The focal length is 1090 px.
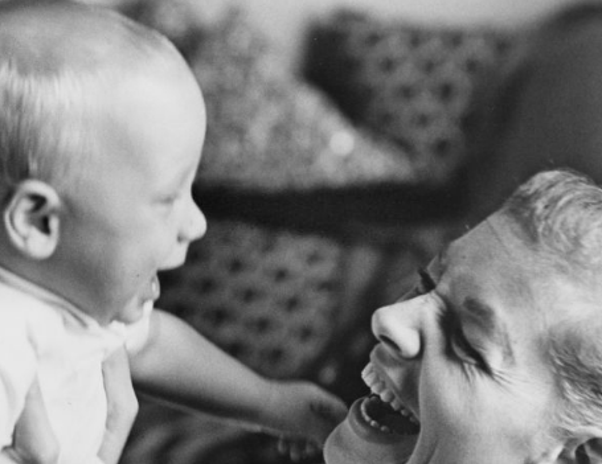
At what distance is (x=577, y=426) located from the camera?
548 mm

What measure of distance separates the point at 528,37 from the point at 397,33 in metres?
0.14

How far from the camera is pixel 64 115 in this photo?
465 millimetres

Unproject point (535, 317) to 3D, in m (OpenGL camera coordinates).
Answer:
(0.12, -0.04, -0.55)

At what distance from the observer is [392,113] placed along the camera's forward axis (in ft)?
4.00

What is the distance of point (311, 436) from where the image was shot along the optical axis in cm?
68

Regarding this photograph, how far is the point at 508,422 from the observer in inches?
22.0

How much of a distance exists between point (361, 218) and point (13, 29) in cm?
56

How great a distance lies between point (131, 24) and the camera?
0.49 m

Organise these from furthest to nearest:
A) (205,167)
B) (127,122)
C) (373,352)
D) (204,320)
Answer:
(205,167)
(204,320)
(373,352)
(127,122)

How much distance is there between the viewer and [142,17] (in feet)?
3.44

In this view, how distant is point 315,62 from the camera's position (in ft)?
4.07

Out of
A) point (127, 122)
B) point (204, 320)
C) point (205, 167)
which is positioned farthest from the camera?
point (205, 167)

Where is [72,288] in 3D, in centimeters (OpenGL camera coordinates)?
(-11, -3, -51)

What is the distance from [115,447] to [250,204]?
0.44 meters

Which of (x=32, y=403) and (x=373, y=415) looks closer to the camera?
(x=32, y=403)

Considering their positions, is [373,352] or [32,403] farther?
[373,352]

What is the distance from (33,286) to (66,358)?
4 cm

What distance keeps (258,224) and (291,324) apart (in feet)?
0.38

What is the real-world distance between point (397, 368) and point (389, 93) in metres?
0.69

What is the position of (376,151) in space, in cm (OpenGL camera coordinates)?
(8, 9, -120)

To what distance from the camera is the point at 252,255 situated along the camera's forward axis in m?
0.93
